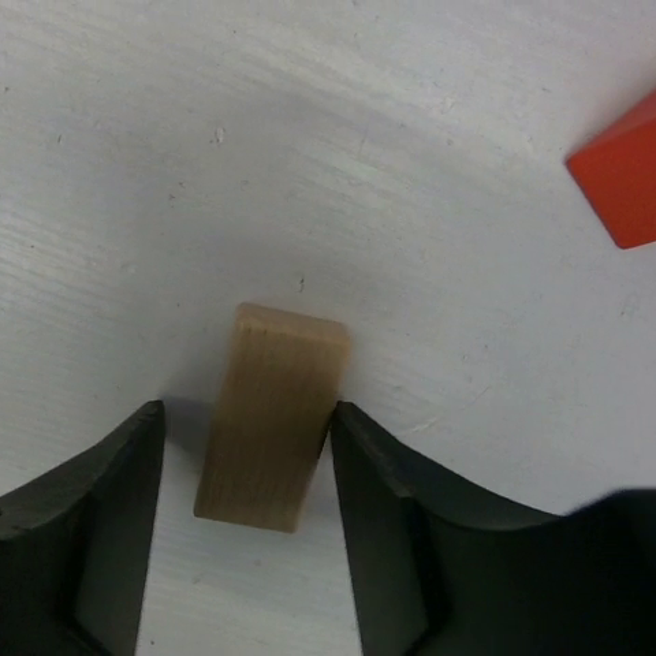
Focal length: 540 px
Based on the photo, the length of the brown block near x=290, y=356 is estimated at 2.3 inches.
The estimated width of the brown block near x=290, y=356 is 1.1 inches.
From the lens, the brown block near x=290, y=356 is about 5.1 inches away.
